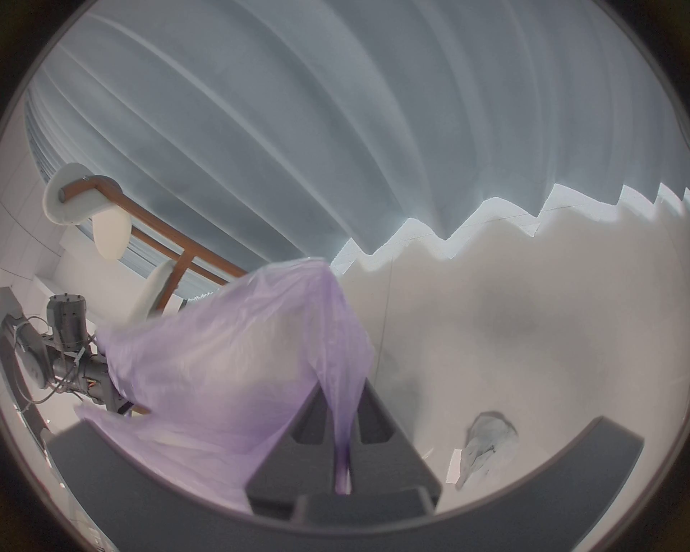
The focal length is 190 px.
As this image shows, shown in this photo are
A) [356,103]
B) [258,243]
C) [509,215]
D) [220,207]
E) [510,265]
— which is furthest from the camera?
[258,243]

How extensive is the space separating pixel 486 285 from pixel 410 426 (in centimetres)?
30.2

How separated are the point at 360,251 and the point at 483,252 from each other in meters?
0.35

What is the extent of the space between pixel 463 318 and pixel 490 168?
1.029 feet

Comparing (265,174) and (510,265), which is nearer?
(510,265)

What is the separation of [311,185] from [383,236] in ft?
0.77

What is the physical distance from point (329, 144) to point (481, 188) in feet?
1.12

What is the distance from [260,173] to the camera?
397 millimetres

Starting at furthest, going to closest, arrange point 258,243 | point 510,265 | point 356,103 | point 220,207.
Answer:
point 258,243 → point 220,207 → point 510,265 → point 356,103

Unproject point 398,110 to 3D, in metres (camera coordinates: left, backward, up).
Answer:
(-0.070, -0.187, 0.214)

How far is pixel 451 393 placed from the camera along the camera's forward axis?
0.26 m

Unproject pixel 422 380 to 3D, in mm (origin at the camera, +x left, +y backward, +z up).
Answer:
(-143, -303, -190)

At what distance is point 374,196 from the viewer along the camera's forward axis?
1.356 ft

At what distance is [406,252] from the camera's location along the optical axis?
486 mm

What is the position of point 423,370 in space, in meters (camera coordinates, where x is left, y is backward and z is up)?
(-0.148, -0.312, -0.175)

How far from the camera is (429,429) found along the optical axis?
0.807ft

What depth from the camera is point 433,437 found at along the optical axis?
9.24 inches

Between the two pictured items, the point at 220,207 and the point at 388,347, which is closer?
the point at 388,347

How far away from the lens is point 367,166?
1.193ft

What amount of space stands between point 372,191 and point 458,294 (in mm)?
292

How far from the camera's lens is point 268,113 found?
239 millimetres

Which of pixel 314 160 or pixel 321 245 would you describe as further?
pixel 321 245

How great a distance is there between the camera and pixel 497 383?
0.22 metres
